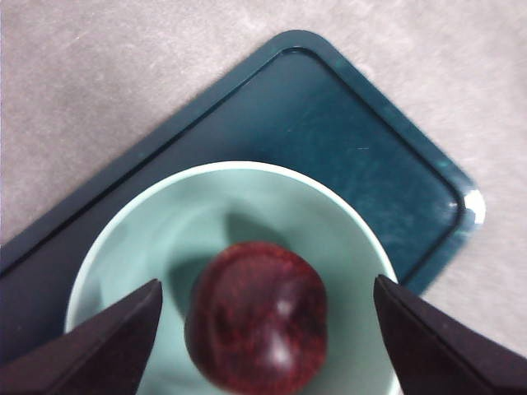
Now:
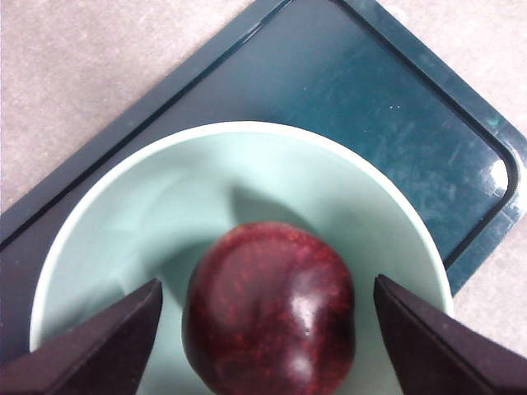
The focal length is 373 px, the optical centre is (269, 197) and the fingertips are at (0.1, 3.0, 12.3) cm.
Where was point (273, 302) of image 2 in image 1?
[263, 305]
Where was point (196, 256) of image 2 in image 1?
[197, 268]
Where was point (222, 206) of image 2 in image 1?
[220, 228]
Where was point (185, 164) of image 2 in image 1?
[191, 194]
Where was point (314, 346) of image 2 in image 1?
[295, 341]
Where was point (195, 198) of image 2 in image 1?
[197, 222]
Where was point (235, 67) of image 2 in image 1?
[231, 111]
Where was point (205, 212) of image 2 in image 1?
[206, 233]
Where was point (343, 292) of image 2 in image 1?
[318, 298]
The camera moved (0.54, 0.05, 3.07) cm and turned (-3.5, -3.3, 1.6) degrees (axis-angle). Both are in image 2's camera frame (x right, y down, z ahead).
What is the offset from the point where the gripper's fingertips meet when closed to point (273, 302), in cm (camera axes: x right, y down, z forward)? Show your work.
Same point in image 1: (263, 305)
Lens distortion: small
Without the rotation = (263, 305) rotated by (3.5, 3.3, -1.6) degrees = (287, 281)
Disparity in y = 281 - 302 = -21 px
Pixels from centre = 281 - 197 = 84 px
Depth = (focal length × move down - pixels from centre × move ahead) / disparity = (373 × 0.05 - 84 × 3.07) / (-21) = (18.65 - 257.88) / (-21) = -239.23 / (-21) = 11.4 cm
Right of the camera = (x - centre x) × depth / focal length = (273 - 269) × 11.4 / 373 = 0.1 cm
Down from the camera = (y - centre y) × depth / focal length = (302 - 197) × 11.4 / 373 = 3.2 cm
From the fingertips = (right, down, depth) - fingertips = (0.1, 3.2, 11.4) - (0.1, 3.0, 12.3) = (0.0, 0.2, -0.9) cm
Is that point where the fingertips would close? yes
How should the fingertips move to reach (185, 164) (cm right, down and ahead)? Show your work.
Same point in image 1: (191, 194)
Lens distortion: small
Without the rotation = (191, 194) rotated by (3.5, 3.3, -1.6) degrees = (213, 173)
Disparity in x = 213 - 185 = 28 px
Pixels from centre = 213 - 269 = -56 px
Depth = (focal length × move right - pixels from centre × move ahead) / disparity = (373 × 0.54 - (-56) × 3.07) / 28 = (201.42 - (-171.92)) / 28 = 373.34 / 28 = 13.3 cm
Right of the camera = (x - centre x) × depth / focal length = (185 - 269) × 13.3 / 373 = -3.0 cm
Down from the camera = (y - centre y) × depth / focal length = (164 - 197) × 13.3 / 373 = -1.2 cm
From the fingertips = (right, down, depth) - fingertips = (-3.0, -1.2, 13.3) - (0.1, 3.0, 12.3) = (-3.1, -4.2, 1.0) cm
Is that point where the fingertips would close? no
